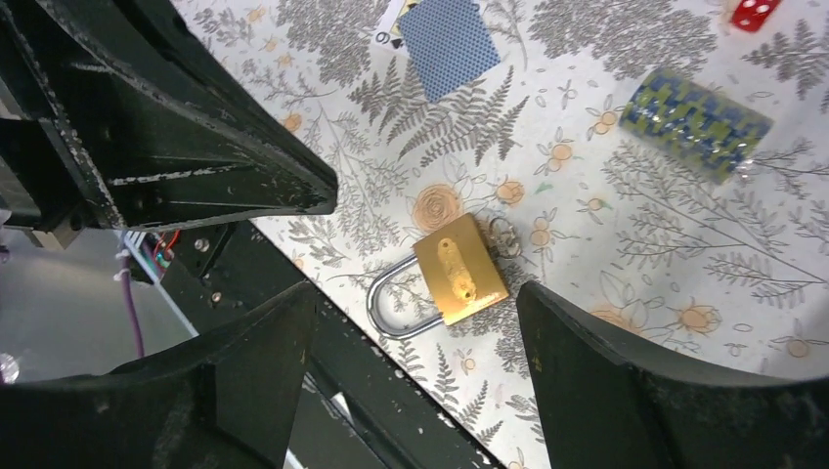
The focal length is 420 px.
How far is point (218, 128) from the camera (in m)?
0.143
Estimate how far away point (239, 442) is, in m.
0.087
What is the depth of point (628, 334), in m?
0.095
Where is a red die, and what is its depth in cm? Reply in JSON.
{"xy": [752, 21], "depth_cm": 24.7}
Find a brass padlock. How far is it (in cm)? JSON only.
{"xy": [453, 254], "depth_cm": 28.8}
